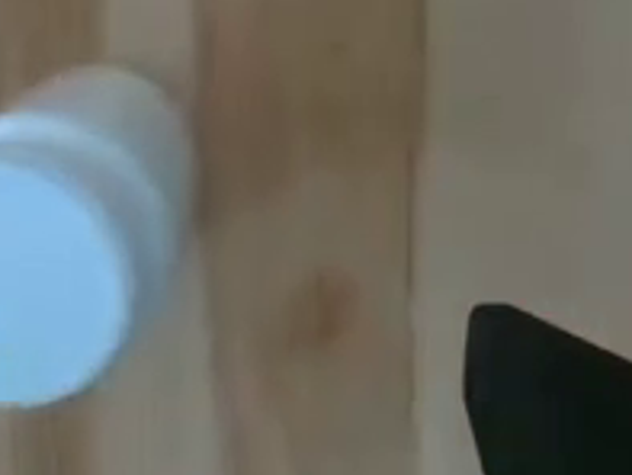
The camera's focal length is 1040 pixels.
Q: Report the depth value at the surface at 489,348. Tell me briefly.
A: Roughly 0.105 metres.
Q: How far is the surface at 364,187 from where the picture was taken? Tell me briefly.
A: 0.208 metres, roughly.
Q: For this image, is the camera closer to the surface at 582,454 or not, when compared with the surface at 546,30? Yes or no?
A: Yes.
Q: the depth at the surface at 348,219? Answer in a sentence.
A: The camera is 0.209 metres from the surface at 348,219.
Q: Please report the distance between the lens and the surface at 447,412. Tell me briefly.
A: 0.223 metres.
